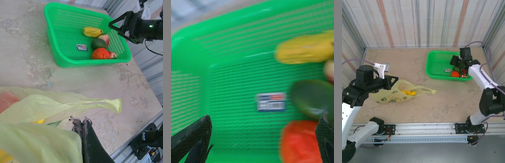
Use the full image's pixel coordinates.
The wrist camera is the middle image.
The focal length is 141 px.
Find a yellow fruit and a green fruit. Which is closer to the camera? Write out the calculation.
Yellow fruit: pixel (314, 47), depth ~ 21.2 cm
Green fruit: pixel (316, 98), depth ~ 18.4 cm
Depths: 18.4 < 21.2
Closer: green fruit
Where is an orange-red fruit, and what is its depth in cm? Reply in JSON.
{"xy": [299, 143], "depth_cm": 16.8}
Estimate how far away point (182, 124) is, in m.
0.256
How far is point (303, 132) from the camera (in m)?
0.173
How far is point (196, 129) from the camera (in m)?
0.073
